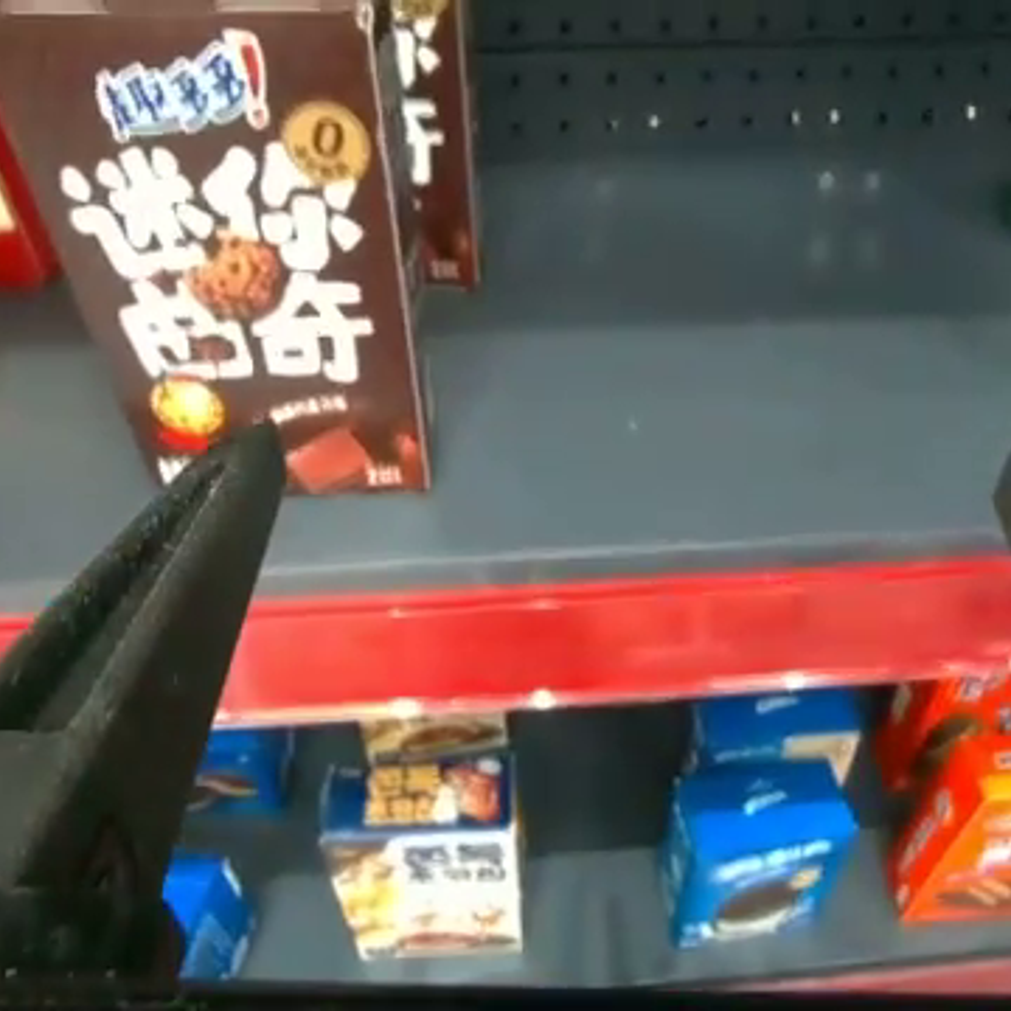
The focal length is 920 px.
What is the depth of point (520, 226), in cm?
43.5
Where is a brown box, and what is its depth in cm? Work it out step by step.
Position in the image: (209, 139)
Edges: (60, 251), (414, 233)
Size in pixels = sqrt((414 - 60)**2 + (251 - 233)**2) = 354 px
Physical size ~ 9.5 cm
Depth = focal length * physical size / size in pixels = 920 * 9.5 / 354 = 24.7 cm
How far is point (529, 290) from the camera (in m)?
0.398
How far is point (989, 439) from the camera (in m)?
0.335
